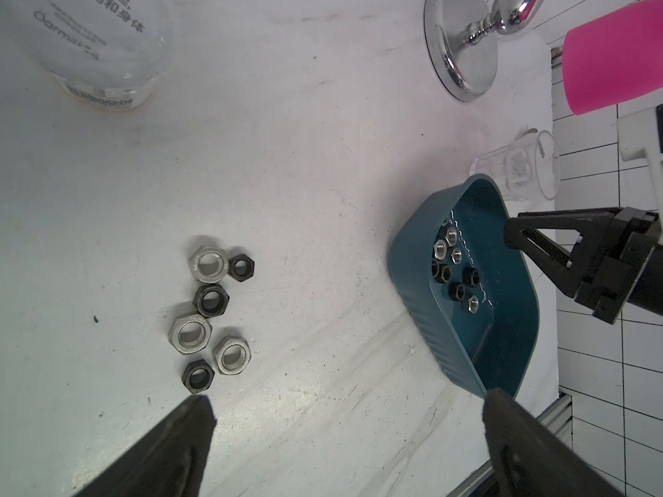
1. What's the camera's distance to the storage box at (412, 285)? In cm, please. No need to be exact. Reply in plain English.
Along the camera's viewing axis, the storage box at (412, 285) is 28 centimeters out.
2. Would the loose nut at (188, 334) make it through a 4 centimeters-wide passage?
Yep
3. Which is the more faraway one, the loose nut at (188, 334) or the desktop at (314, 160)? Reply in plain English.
Of the loose nut at (188, 334) and the desktop at (314, 160), the more remote from the camera is the desktop.
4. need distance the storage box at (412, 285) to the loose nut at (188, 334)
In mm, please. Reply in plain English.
The vector from the storage box at (412, 285) to the loose nut at (188, 334) has a length of 195 millimeters.
